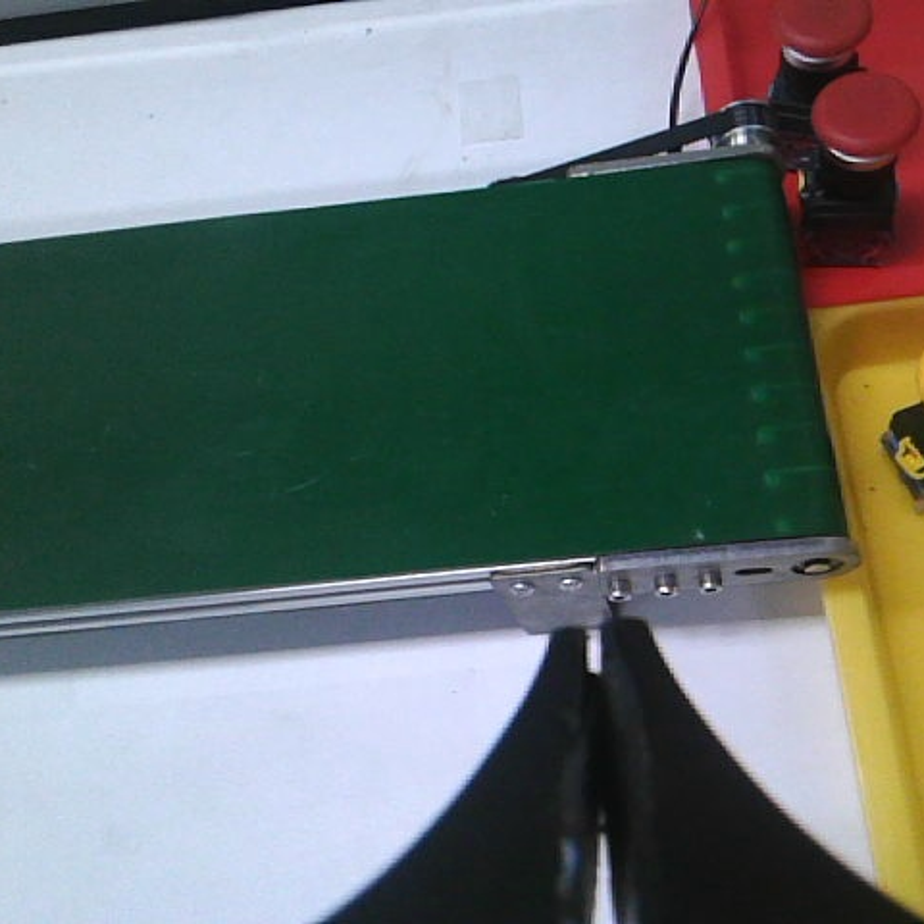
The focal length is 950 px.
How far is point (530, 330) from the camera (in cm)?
32.8
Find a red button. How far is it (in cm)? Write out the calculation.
Location: (863, 116)
Endpoints: (815, 105), (919, 126)
Size in the image = sqrt((919 - 815)^2 + (126 - 105)^2) = 106 px
True size ≈ 3.7 cm
Distance from the camera = focal length * true size / size in the image = 950 * 3.7 / 106 = 33.2 cm
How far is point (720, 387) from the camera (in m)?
0.310
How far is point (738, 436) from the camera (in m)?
0.302
